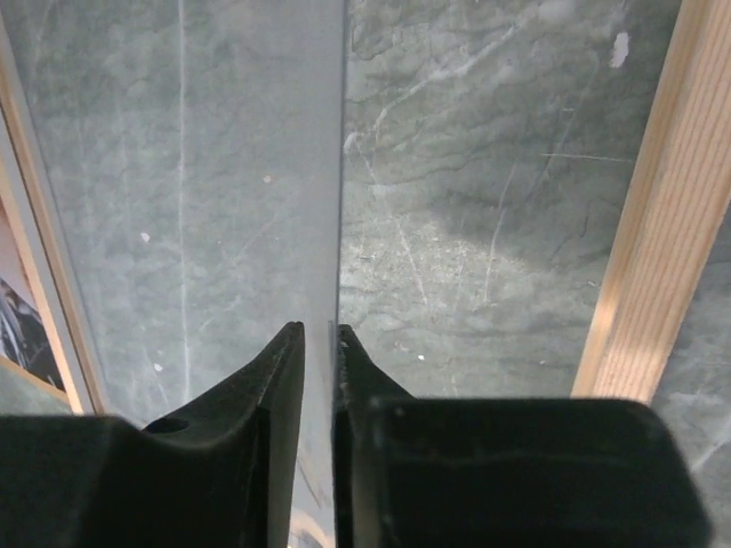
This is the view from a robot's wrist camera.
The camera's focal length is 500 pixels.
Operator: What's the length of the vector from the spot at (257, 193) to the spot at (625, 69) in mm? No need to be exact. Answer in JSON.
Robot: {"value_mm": 139}
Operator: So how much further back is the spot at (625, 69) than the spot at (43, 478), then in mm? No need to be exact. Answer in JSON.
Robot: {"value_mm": 102}
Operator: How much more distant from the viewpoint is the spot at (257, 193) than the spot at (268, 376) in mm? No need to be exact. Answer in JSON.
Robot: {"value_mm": 110}
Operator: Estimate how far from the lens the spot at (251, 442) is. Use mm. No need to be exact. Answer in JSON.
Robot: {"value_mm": 66}
